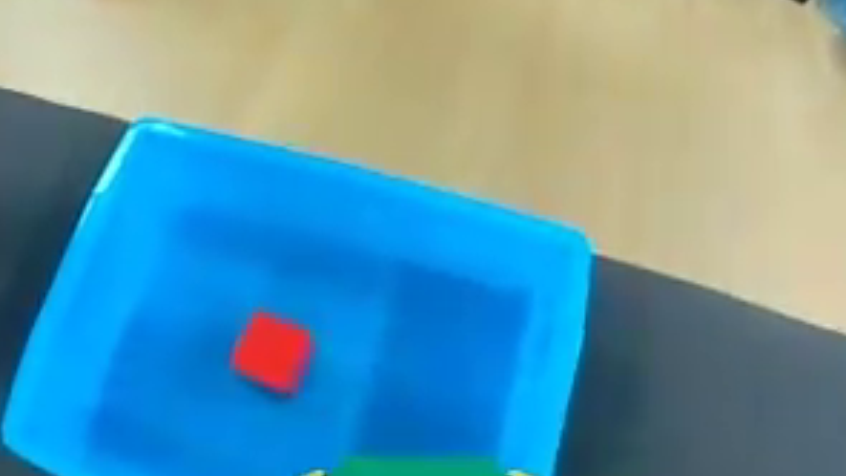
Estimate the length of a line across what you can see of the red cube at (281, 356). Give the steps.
Real size ≈ 3.6 cm
Endpoints: (238, 335), (307, 370)
Size in pixels = sqrt((307 - 238)^2 + (370 - 335)^2) = 77 px
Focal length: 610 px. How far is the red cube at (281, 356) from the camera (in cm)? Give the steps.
Depth = focal length * real size / size in pixels = 610 * 3.6 / 77 = 28.5 cm
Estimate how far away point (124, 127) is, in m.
0.346
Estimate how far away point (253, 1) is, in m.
1.307
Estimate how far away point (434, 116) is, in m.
1.220
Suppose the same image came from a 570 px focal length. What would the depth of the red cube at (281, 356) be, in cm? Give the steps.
Depth = focal length * real size / size in pixels = 570 * 3.6 / 77 = 26.6 cm
